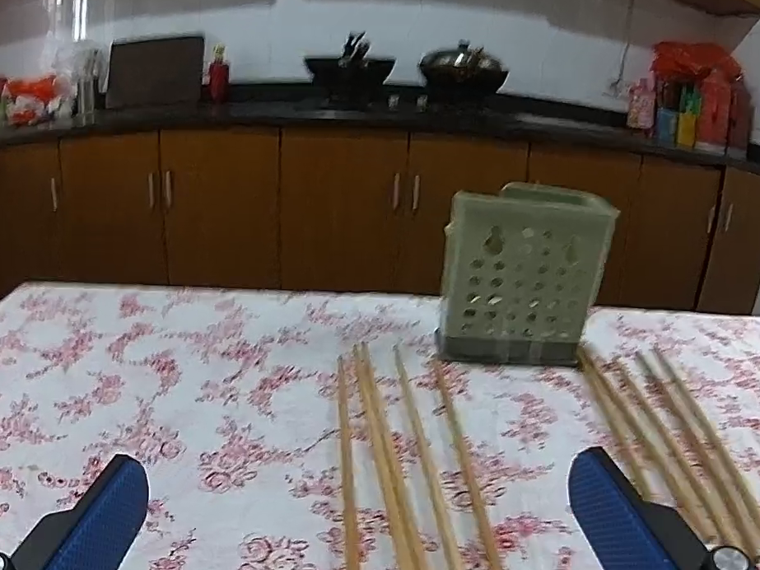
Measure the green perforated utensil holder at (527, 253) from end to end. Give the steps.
Actual size ≈ 15.4 cm
Edges: (522, 362), (535, 184)
Size in the image = sqrt((535 - 522)^2 + (362 - 184)^2) = 178 px
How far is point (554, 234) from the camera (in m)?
0.371
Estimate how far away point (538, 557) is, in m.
0.237
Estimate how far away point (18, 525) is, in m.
0.223
